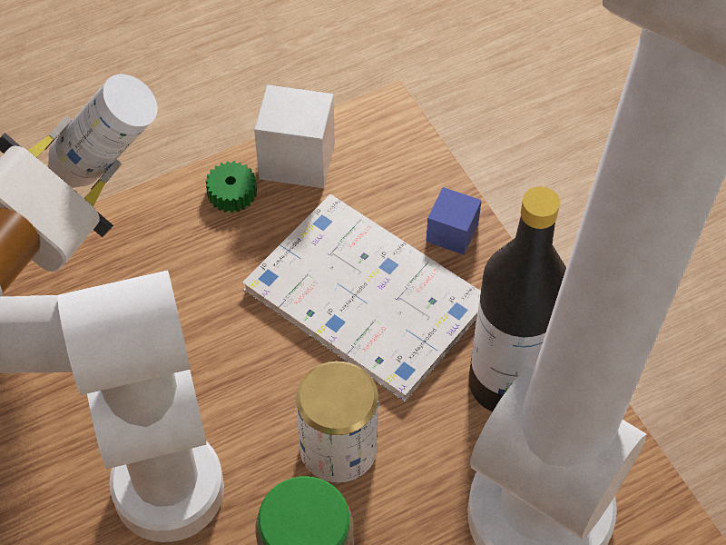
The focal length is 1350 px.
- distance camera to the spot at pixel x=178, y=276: 141 cm
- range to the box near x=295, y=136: 140 cm
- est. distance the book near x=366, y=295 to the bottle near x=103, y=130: 32 cm
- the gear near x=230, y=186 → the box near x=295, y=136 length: 10 cm
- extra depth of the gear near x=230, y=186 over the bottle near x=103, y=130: 22 cm
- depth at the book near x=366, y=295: 138 cm
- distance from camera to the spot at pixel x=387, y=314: 136 cm
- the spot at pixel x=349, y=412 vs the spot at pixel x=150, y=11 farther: The spot at pixel x=150, y=11
